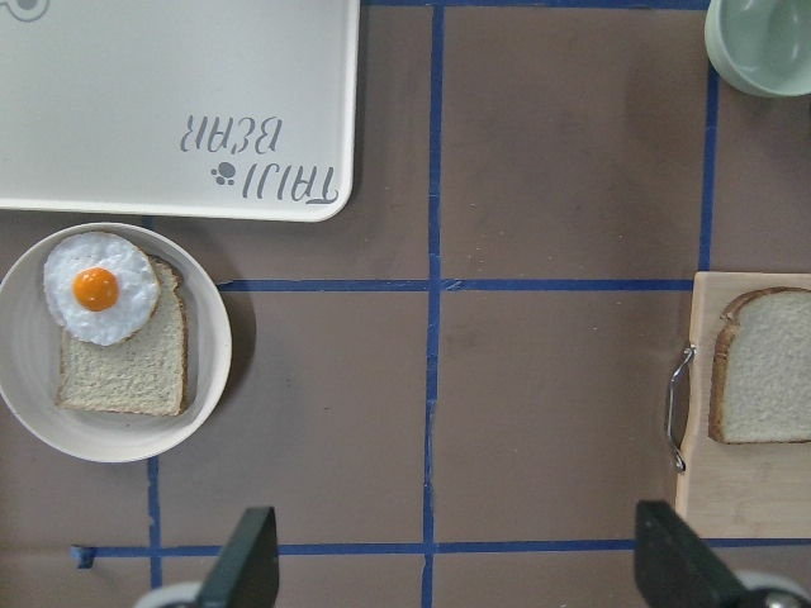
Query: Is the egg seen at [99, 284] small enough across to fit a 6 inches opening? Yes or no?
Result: Yes.
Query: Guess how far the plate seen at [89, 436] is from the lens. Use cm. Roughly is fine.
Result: Estimated at 47 centimetres.
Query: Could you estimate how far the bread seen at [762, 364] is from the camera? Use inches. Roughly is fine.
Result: I'd say 20 inches.
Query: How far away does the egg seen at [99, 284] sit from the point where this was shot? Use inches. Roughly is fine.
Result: 18 inches.
